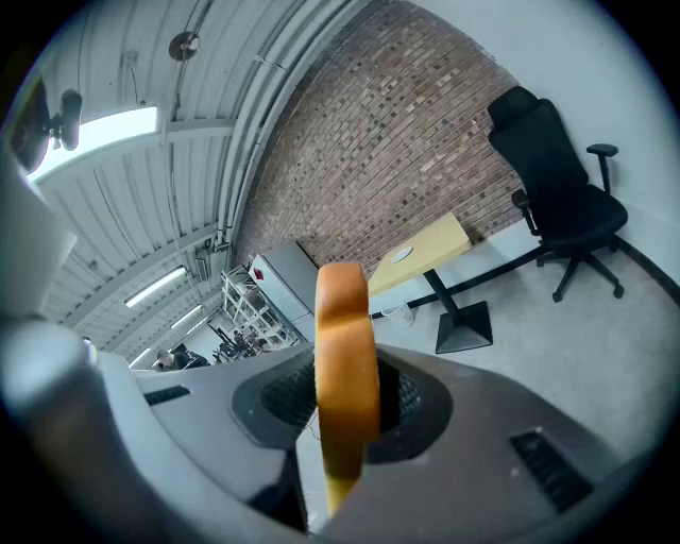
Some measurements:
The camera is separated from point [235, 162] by 1.64 metres.
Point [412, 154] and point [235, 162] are 2.09 metres apart.
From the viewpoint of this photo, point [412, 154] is 1.03 metres away.
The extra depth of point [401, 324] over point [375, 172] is 0.29 metres.
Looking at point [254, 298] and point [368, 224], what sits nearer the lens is point [368, 224].
